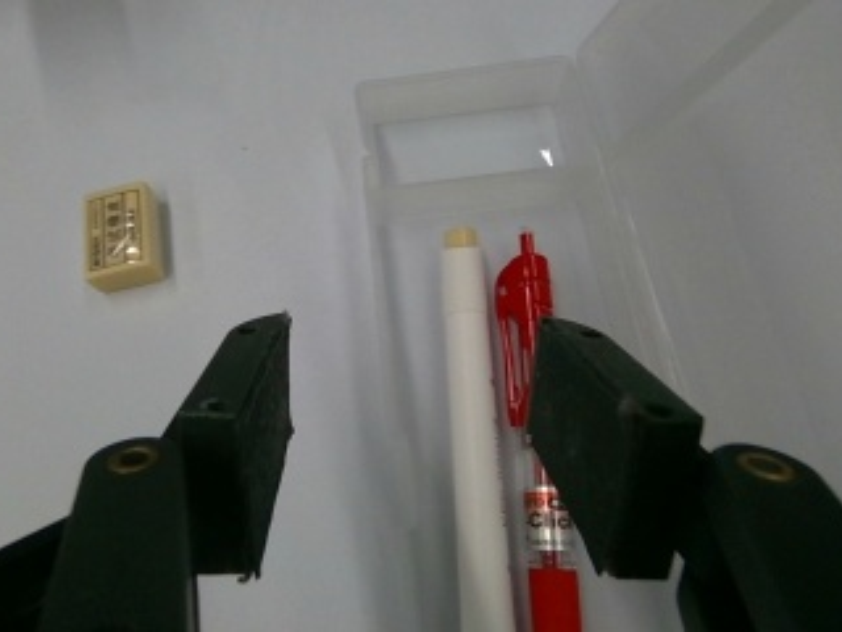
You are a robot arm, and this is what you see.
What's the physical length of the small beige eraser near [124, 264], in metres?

about 0.034 metres

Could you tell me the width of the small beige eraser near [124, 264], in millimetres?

about 23 millimetres

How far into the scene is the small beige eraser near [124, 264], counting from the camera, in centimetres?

about 18.1 centimetres

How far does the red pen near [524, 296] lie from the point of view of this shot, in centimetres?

about 16.3 centimetres

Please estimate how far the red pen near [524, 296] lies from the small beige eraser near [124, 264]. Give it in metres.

about 0.123 metres

